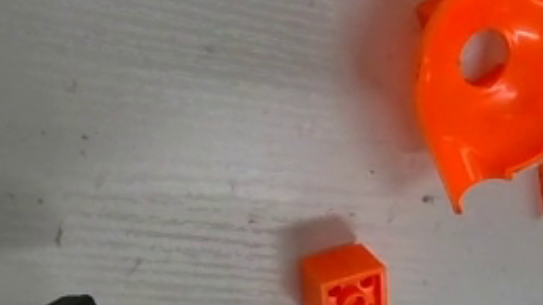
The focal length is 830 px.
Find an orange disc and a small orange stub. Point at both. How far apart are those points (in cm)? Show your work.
Orange disc: pixel (495, 123), depth ≈ 18.1 cm
Small orange stub: pixel (346, 291), depth ≈ 18.5 cm
Difference across the image ≈ 5.0 cm
Depth difference = 18.5 - 18.1 = 0.4 cm
Total distance = √(difference across the image² + depth difference²) = √(5.0² + 0.4²) = 5.0 cm
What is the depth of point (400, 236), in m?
0.201
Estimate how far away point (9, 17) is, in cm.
14.4
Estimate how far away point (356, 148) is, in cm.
18.6
